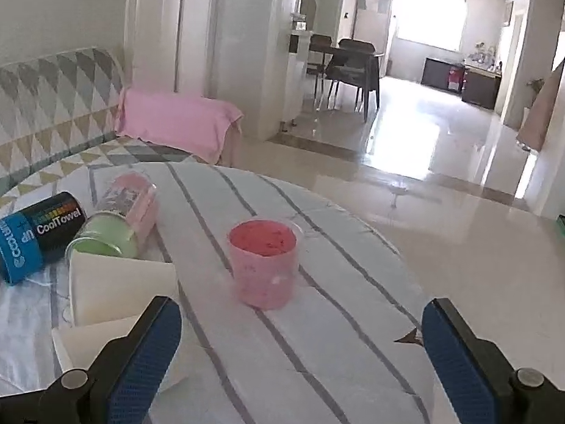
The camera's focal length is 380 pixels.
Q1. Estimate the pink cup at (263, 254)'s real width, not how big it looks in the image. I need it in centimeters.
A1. 5.8 cm.

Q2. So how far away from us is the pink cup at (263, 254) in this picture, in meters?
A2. 0.337 m.

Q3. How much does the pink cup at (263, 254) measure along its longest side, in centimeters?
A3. 8.4 cm.

